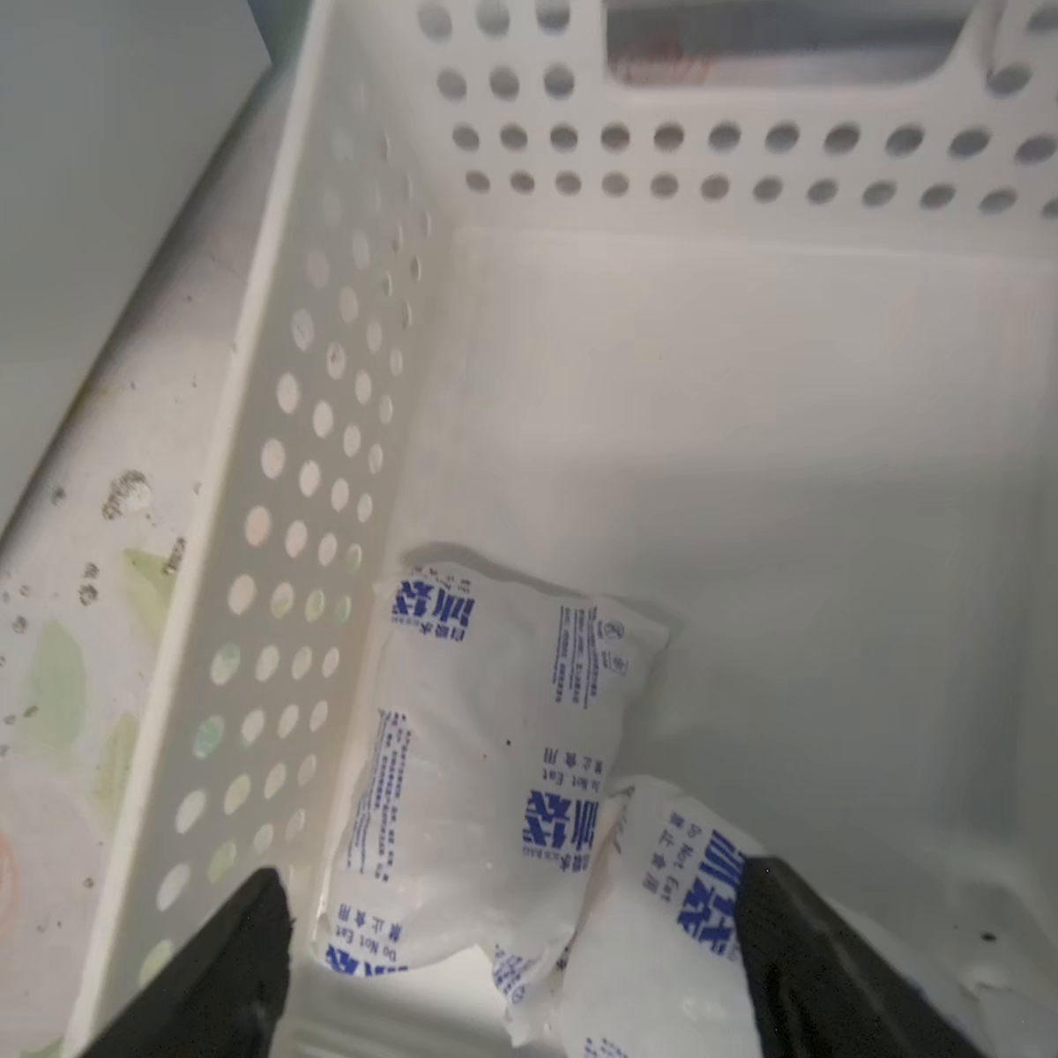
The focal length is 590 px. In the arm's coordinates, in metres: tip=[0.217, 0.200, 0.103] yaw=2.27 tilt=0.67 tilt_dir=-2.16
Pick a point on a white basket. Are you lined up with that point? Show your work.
White basket: pixel (748, 229)
Spot straight below the gripper: (557, 801)
Error right in the image ~ 0.061 m
Error up in the image ~ 0.163 m
Image right, in the arm's axes = (cos(yaw), sin(yaw)) = (cos(2.27), sin(2.27)) = (-0.644, 0.765)
Image up, in the arm's axes = (-sin(yaw), cos(yaw)) = (-0.765, -0.644)
Move = error right * image right + error up * image up = 0.061 * (-0.644, 0.765) + 0.163 * (-0.765, -0.644) = (-0.164, -0.058) m
Target = tip + move = (0.217, 0.200) + (-0.164, -0.058) = (0.053, 0.142) m
Distance to move = sqrt((-0.164)**2 + (-0.058)**2) = 0.174 m
Lined up (within 0.02 m)? 0.174 >= 0.02, so no
